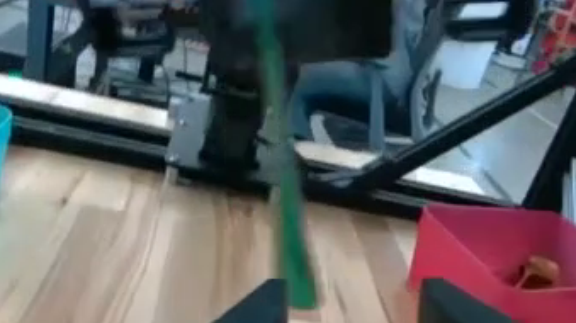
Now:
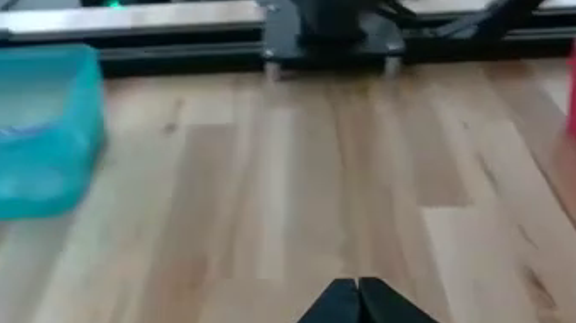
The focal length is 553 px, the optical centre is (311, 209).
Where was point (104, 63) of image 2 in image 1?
[14, 128]
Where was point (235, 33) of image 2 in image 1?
[140, 133]
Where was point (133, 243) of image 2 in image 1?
[1, 298]
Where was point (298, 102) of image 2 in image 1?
[188, 207]
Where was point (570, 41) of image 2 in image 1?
[420, 209]
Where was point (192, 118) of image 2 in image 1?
[86, 197]
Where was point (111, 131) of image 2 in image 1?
[2, 191]
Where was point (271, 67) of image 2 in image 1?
[170, 170]
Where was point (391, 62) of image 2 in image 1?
[275, 192]
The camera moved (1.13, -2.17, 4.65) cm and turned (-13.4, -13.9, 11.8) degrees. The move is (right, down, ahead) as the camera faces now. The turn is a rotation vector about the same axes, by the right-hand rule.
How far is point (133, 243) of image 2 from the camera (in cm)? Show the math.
Same point in image 1: (1, 298)
Lens distortion: small
Without the rotation = (1, 298) rotated by (13.4, 13.9, -11.8) degrees = (171, 208)
Parallax in x = 171 − 133 = 38 px
Pixels from centre = 171 − 311 = -140 px
Depth = (focal length × move right − pixels from centre × move ahead) / parallax = (553 × 1.13 − (-140) × 4.65) / 38 = (624.89 − (-651)) / 38 = 1275.89 / 38 = 33.6 cm
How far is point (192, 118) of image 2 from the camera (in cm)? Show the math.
Same point in image 1: (86, 197)
Lens distortion: small
Without the rotation = (86, 197) rotated by (13.4, 13.9, -11.8) degrees = (216, 102)
Parallax in x = 216 − 192 = 24 px
Pixels from centre = 216 − 311 = -95 px
Depth = (focal length × move right − pixels from centre × move ahead) / parallax = (553 × 1.13 − (-95) × 4.65) / 24 = (624.89 − (-441.75)) / 24 = 1066.64 / 24 = 44.4 cm
